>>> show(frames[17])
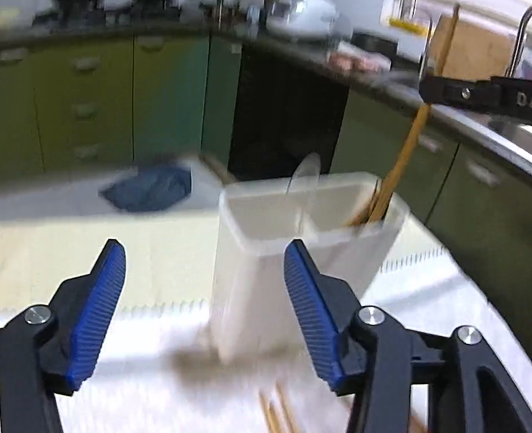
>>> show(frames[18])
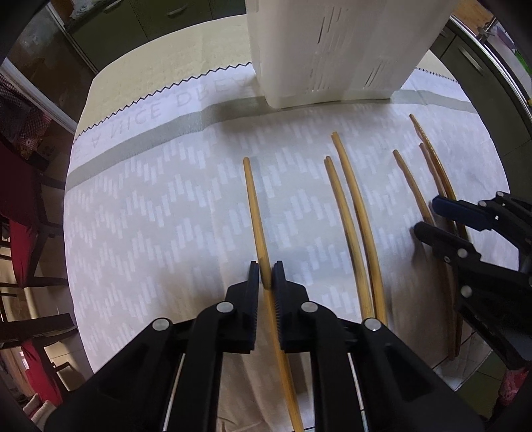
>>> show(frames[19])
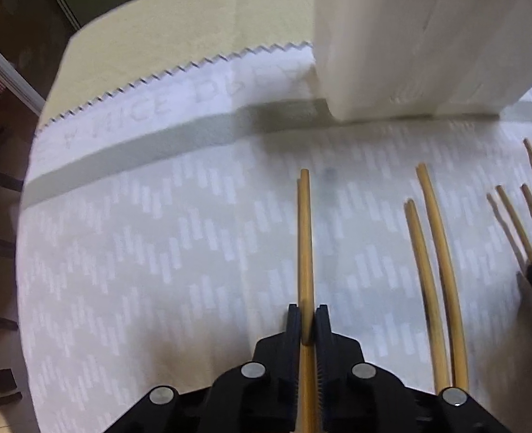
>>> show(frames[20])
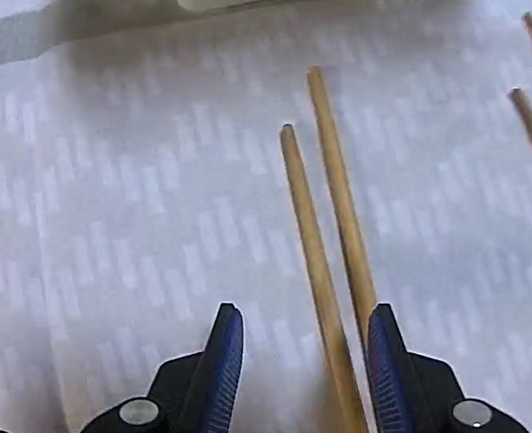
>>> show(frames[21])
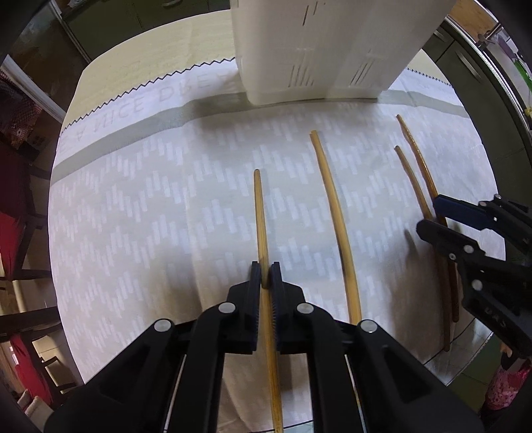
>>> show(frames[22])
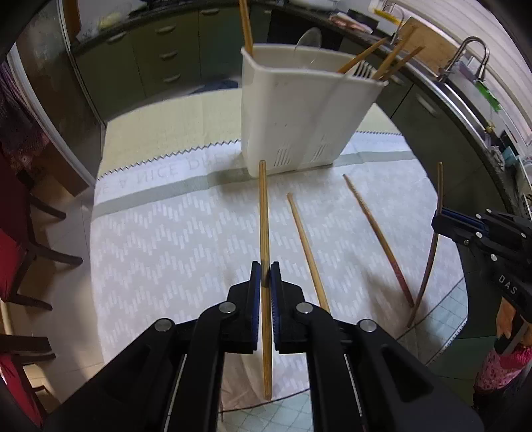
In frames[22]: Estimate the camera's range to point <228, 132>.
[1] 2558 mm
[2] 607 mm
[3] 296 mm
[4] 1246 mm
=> 3
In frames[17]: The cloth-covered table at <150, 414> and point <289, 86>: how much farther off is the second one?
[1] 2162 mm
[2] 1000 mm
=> 2
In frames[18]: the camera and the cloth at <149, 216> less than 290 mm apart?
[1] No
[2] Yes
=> 2
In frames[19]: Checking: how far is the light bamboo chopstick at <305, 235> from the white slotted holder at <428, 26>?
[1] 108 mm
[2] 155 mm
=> 1
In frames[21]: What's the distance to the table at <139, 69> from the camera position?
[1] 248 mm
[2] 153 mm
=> 2
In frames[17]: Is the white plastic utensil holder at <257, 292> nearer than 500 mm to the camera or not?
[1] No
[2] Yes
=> 2
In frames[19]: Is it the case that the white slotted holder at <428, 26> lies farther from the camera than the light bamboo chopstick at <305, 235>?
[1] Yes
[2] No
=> 2
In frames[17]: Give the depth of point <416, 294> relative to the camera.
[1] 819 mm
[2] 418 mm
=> 2
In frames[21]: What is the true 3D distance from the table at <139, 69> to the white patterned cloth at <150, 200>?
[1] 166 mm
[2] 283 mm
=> 1
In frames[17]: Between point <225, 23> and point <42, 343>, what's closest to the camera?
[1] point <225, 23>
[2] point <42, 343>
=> 2
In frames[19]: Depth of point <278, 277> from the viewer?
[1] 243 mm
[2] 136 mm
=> 2
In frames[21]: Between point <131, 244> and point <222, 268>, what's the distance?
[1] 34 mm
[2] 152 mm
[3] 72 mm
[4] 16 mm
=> 3
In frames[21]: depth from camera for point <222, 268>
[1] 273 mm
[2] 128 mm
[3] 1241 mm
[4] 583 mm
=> 2
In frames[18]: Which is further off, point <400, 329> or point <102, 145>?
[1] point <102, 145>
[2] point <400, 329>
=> 1
